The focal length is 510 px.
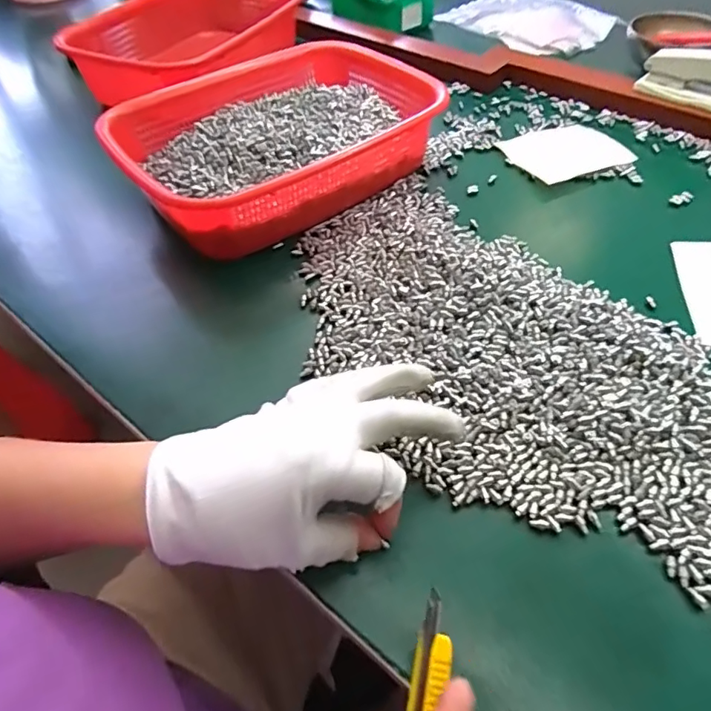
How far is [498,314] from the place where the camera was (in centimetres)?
36.7

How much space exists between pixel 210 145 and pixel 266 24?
247 mm

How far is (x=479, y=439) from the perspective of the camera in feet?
1.03

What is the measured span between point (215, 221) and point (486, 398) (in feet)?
0.77

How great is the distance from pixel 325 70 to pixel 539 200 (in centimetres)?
27.1

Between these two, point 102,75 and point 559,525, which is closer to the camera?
point 559,525

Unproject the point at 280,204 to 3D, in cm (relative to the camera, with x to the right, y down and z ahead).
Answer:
(-5.9, -12.0, 40.5)

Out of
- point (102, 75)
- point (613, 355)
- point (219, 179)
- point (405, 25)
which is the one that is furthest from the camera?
point (405, 25)

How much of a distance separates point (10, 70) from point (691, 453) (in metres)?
1.43

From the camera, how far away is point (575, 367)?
33.7 centimetres

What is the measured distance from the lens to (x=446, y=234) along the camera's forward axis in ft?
1.42

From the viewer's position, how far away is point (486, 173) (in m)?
0.51

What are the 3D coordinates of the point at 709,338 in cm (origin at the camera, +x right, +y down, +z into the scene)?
(25.1, -1.3, 36.1)

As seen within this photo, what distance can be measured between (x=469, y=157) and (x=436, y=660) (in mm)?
460

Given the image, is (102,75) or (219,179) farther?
(102,75)

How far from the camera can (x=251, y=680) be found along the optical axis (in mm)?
488

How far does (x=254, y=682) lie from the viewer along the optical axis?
0.49 m

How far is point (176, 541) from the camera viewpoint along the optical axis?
9.24 inches

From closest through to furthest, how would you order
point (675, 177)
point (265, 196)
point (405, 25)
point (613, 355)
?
1. point (613, 355)
2. point (265, 196)
3. point (675, 177)
4. point (405, 25)

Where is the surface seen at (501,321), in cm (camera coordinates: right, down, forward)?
(10.3, -2.4, 36.3)

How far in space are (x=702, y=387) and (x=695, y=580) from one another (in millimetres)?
124

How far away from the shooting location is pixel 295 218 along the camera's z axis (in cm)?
43.2
